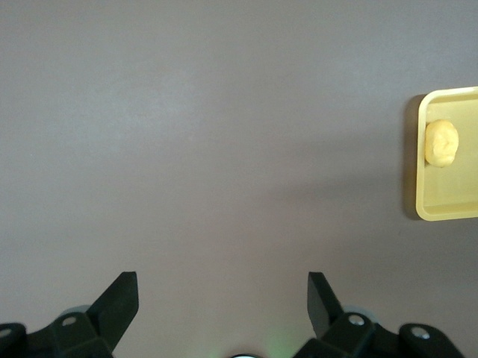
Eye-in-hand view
Input: For someone looking through this camera's viewfinder, is the potato on their left or right?
Output: Right
Input: Which side edge of the frame is the tray at (448, 209) closest to: left or right?
Output: Right
